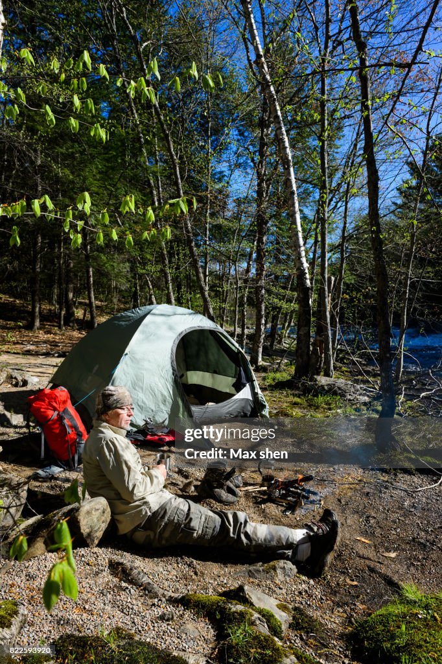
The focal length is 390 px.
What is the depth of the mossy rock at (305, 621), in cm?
232.0
